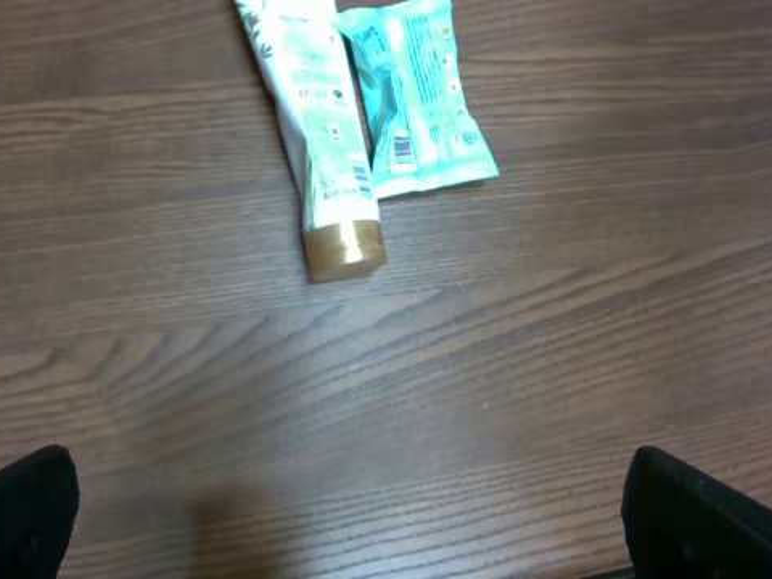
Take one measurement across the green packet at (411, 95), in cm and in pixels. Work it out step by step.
Actual span ≈ 6.5 cm
Endpoints: (365, 106), (461, 84)
Span in the image = sqrt((461 - 365)^2 + (106 - 84)^2) = 98 px
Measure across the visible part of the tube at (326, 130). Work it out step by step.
Actual span ≈ 4.7 cm
Endpoints: (285, 142), (358, 122)
Span in the image = sqrt((358 - 285)^2 + (142 - 122)^2) = 76 px
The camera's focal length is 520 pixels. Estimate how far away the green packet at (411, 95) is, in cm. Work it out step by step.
Depth = focal length * actual span / span in the image = 520 * 6.5 / 98 = 34.5 cm
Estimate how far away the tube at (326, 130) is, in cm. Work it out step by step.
Depth = focal length * actual span / span in the image = 520 * 4.7 / 76 = 32.2 cm
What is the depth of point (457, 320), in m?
0.356
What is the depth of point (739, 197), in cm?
38.7
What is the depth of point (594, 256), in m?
0.371
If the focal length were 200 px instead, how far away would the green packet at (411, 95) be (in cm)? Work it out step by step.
Depth = focal length * actual span / span in the image = 200 * 6.5 / 98 = 13.3 cm
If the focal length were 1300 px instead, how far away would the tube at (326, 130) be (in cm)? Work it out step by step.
Depth = focal length * actual span / span in the image = 1300 * 4.7 / 76 = 80.4 cm
